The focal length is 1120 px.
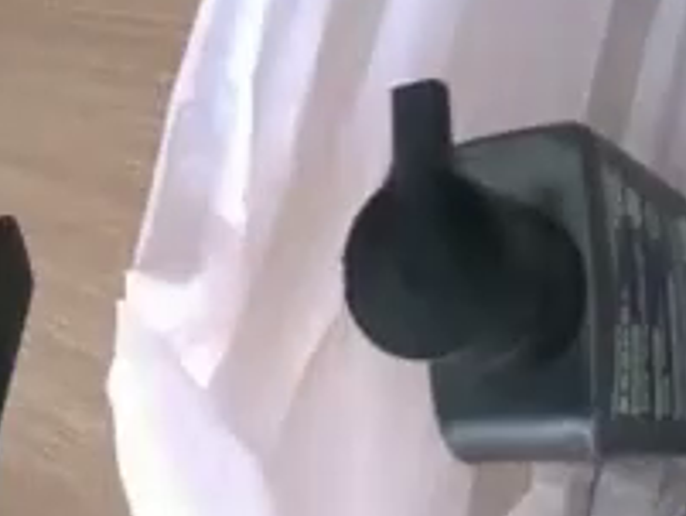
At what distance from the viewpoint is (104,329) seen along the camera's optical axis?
16.03 inches

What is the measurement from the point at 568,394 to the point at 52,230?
27.6 cm

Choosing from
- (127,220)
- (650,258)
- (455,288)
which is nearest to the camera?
(455,288)

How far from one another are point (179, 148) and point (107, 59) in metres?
0.154

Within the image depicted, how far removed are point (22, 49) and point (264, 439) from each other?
228 millimetres

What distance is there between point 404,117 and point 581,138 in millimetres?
42

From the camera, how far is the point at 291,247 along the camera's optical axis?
300mm

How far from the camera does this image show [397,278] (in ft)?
0.601

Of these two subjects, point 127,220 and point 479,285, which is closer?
point 479,285

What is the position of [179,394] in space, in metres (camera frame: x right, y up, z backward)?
(-0.037, -0.031, -0.254)

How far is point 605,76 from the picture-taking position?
0.997 ft

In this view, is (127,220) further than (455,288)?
Yes

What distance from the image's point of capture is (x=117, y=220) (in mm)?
411

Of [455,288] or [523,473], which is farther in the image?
[523,473]

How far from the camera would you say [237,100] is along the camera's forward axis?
0.280 m

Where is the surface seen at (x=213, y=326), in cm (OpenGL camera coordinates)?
(-3.4, -1.8, -29.7)

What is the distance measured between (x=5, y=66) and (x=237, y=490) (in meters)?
0.277

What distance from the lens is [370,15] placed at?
0.283 meters

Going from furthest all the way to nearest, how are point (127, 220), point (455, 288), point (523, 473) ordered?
point (127, 220)
point (523, 473)
point (455, 288)

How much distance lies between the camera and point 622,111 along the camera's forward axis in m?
0.301

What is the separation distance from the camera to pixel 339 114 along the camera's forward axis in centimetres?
29.0

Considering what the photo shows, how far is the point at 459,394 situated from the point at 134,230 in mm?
221

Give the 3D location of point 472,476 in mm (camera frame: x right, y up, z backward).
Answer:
(35, -59, -300)
